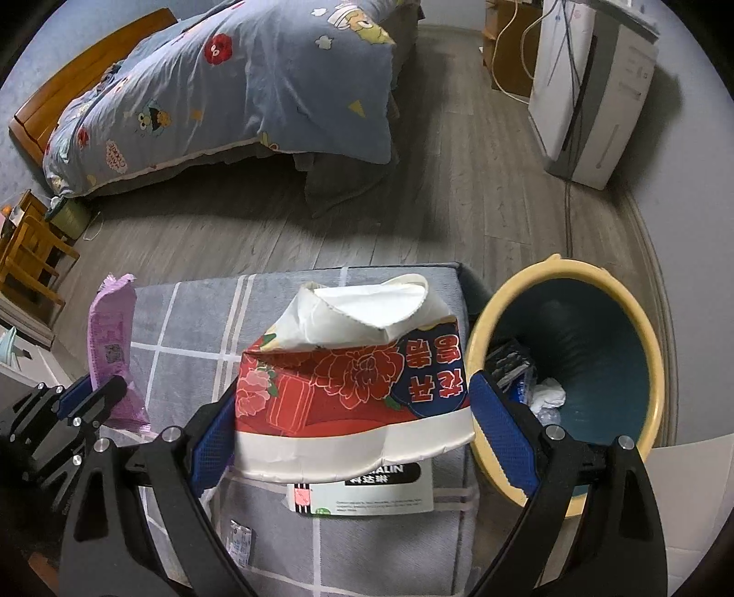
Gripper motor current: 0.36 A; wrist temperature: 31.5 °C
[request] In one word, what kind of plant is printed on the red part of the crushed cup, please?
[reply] Flower
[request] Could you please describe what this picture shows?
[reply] The picture shows a bedroom seen from above a robot gripper, with a crushed paper cup between its jaws, an open bin to the right and a bed in the background.
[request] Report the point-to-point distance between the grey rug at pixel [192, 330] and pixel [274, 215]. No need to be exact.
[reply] about 467 mm
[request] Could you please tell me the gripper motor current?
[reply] The gripper motor current is 0.36 A.
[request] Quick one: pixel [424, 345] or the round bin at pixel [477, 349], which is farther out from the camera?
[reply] the round bin at pixel [477, 349]
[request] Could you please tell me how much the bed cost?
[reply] I'm sorry, but I can't tell the bed's price from a photo.
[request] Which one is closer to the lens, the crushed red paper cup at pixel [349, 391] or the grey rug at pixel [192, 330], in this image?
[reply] the crushed red paper cup
